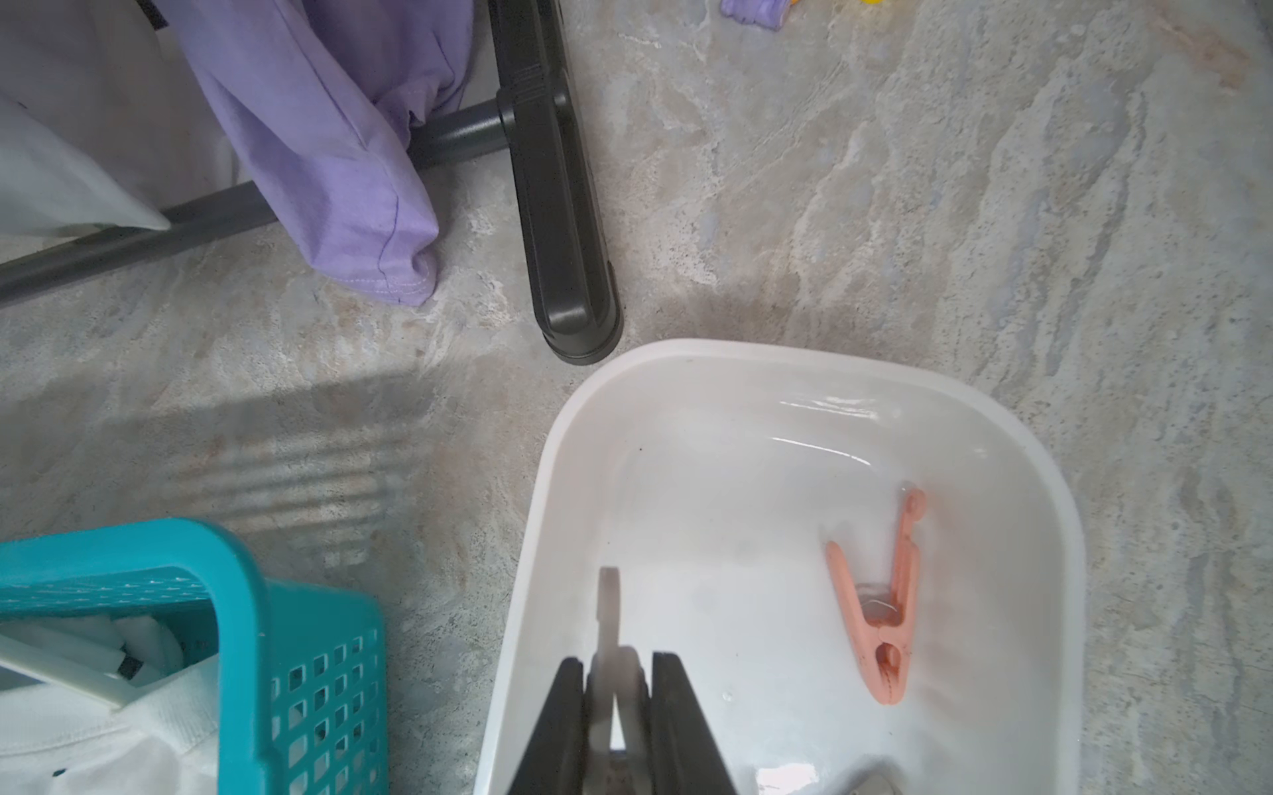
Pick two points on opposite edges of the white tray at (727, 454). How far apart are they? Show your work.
Physical size: about 17.0 cm
Edges: (519, 567), (1084, 567)
Size in pixels = 1084 - 519 = 565 px
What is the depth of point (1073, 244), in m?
0.20
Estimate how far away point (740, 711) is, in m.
0.19
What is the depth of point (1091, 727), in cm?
17.1
